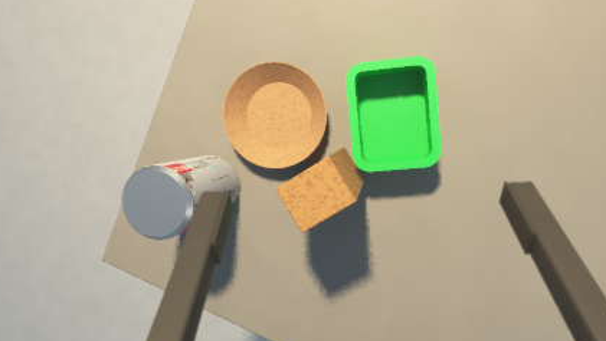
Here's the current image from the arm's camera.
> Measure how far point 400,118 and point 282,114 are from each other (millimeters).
129
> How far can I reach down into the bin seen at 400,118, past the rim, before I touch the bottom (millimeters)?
39
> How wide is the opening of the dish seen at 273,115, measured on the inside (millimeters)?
110
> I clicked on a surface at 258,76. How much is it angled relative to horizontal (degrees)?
47
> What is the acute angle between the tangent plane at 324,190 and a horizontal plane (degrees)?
0
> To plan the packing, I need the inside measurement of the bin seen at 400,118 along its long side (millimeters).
89
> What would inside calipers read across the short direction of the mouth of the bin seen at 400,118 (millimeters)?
68
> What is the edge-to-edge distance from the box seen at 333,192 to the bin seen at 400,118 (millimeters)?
6
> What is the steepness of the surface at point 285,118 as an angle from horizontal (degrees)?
0
